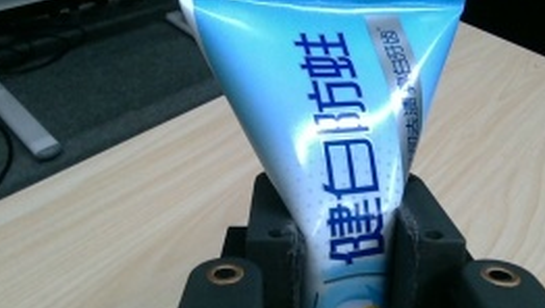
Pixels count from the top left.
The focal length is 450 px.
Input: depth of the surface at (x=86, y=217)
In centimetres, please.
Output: Roughly 29.4 centimetres.
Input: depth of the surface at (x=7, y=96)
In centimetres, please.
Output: Roughly 139.7 centimetres.
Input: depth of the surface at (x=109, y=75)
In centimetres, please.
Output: Roughly 159.2 centimetres.
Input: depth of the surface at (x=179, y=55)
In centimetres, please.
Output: Roughly 173.1 centimetres.
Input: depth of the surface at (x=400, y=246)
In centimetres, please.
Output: Roughly 8.0 centimetres.
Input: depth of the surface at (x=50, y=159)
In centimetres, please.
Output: Roughly 126.8 centimetres.
